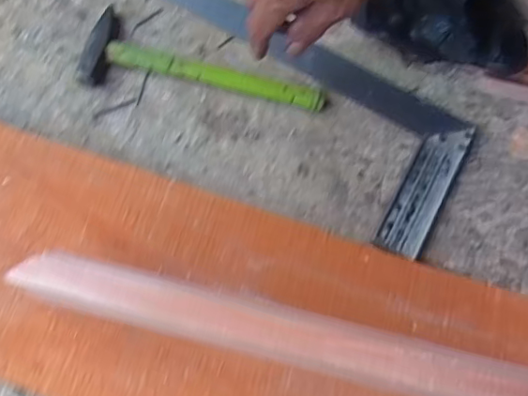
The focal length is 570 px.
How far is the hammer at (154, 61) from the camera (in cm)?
57.0
